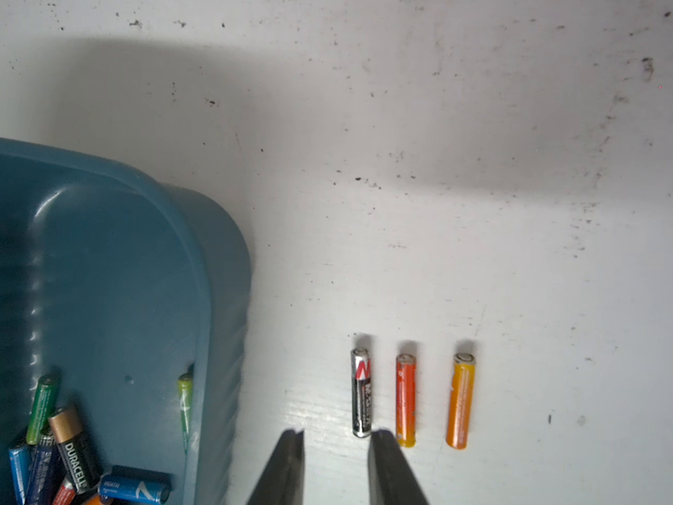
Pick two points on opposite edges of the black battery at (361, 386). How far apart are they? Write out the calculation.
True span ~ 4.4 cm
Endpoints: (361, 348), (362, 437)
Span in the image = sqrt((362 - 361)**2 + (437 - 348)**2) = 89 px
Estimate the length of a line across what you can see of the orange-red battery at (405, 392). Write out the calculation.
True span ~ 4.5 cm
Endpoints: (405, 447), (406, 353)
Span in the image = sqrt((406 - 405)**2 + (447 - 353)**2) = 94 px
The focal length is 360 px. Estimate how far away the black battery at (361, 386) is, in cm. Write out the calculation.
Depth = focal length * true span / span in the image = 360 * 4.4 / 89 = 17.8 cm
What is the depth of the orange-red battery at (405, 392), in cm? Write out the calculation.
Depth = focal length * true span / span in the image = 360 * 4.5 / 94 = 17.2 cm
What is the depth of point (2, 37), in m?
0.20
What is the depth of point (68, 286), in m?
0.21
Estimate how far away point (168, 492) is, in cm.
21.5
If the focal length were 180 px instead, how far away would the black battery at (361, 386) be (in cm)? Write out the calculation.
Depth = focal length * true span / span in the image = 180 * 4.4 / 89 = 8.9 cm
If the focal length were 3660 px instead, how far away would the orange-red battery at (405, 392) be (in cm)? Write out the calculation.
Depth = focal length * true span / span in the image = 3660 * 4.5 / 94 = 175.2 cm
